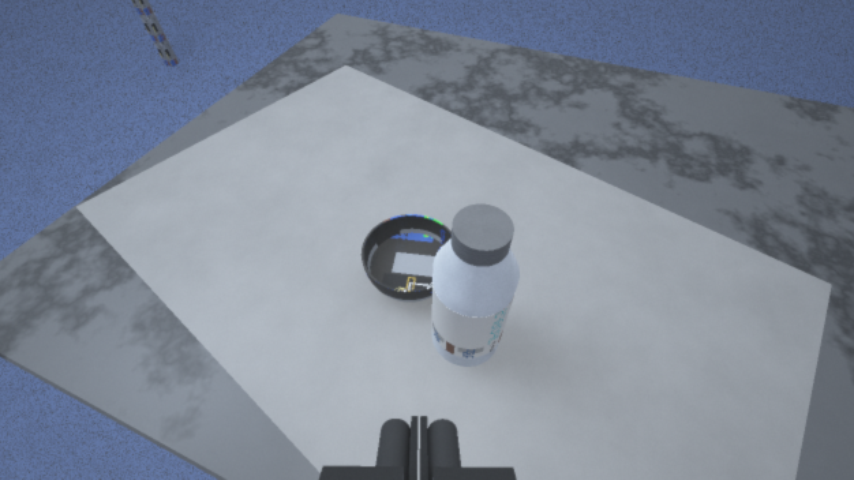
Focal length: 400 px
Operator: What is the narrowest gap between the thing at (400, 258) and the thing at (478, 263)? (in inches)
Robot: 0.3
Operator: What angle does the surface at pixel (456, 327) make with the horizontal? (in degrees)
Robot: 90
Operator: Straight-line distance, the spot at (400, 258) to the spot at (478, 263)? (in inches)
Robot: 5.3
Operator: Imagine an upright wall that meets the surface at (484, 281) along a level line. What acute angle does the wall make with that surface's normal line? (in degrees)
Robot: 65
